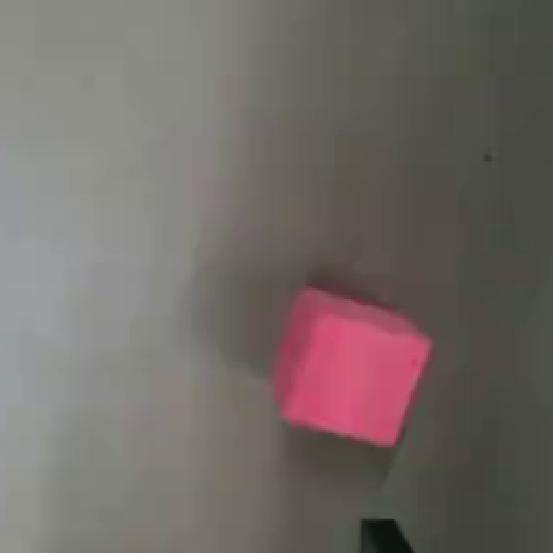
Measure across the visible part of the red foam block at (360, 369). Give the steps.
Actual size ≈ 7.7 cm
Edge pixels: (279, 345), (415, 386)
Apparent size = √((415 − 279)² + (386 − 345)²) = 142 px
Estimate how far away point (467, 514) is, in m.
0.449
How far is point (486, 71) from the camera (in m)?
0.388
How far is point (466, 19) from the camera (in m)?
0.382
